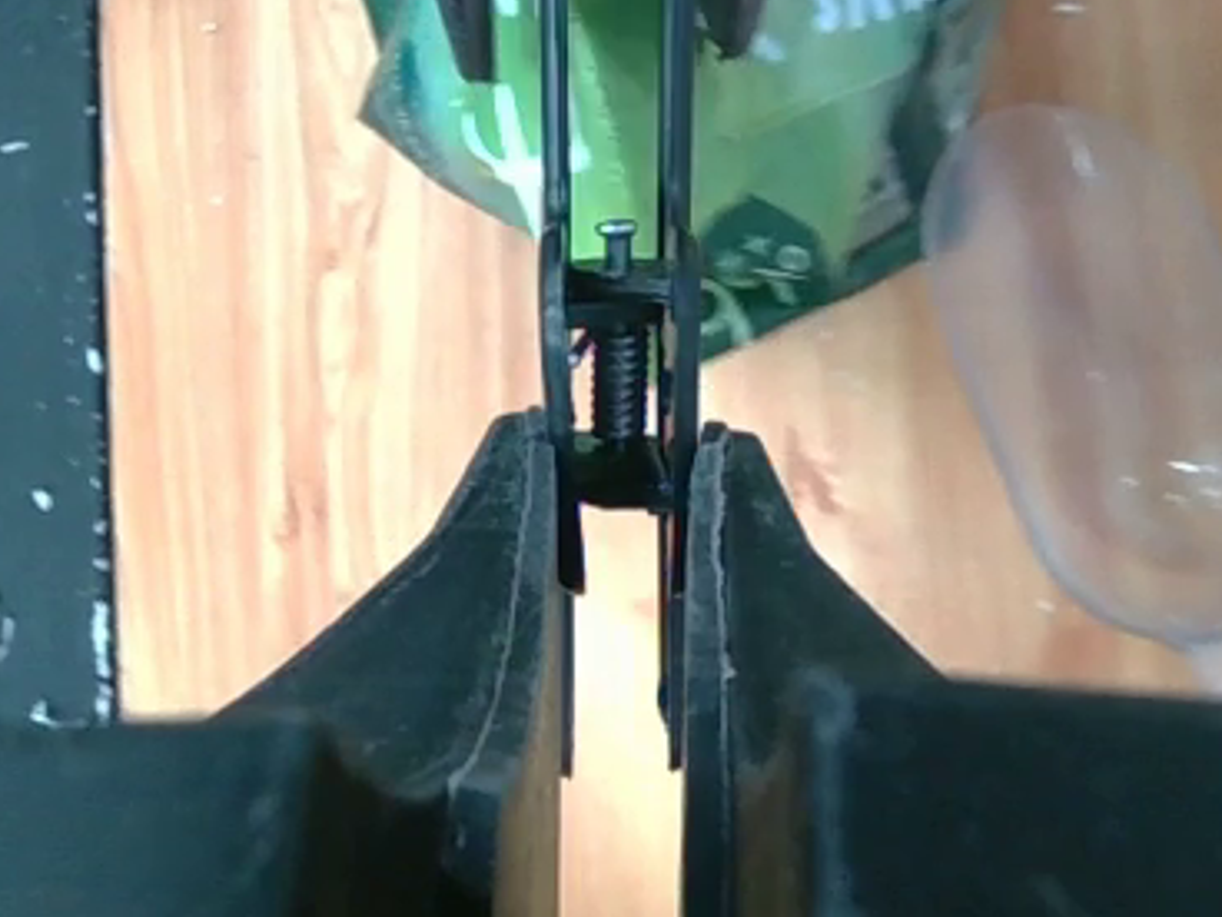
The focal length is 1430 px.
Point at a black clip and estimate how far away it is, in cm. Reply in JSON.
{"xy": [619, 304], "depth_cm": 14.2}
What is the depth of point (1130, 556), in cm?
32.9
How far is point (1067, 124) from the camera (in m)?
0.340
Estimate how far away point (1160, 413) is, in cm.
32.9
